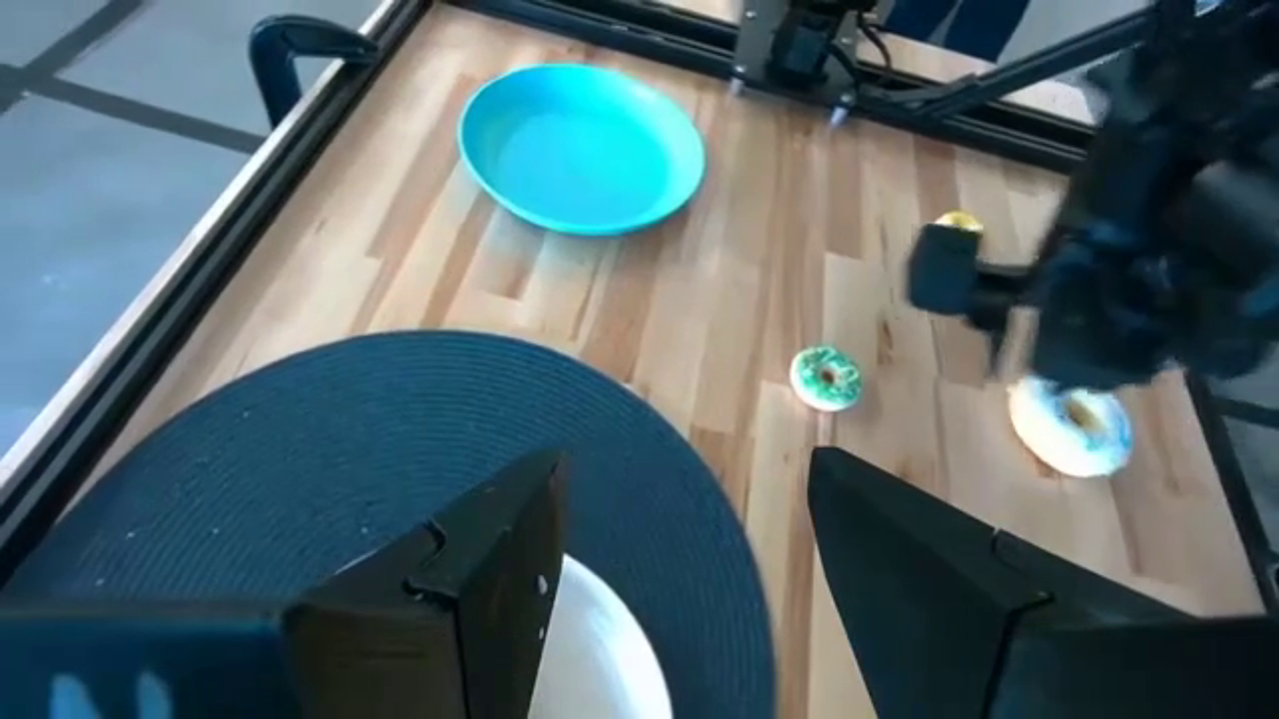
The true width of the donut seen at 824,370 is 51 millimetres.
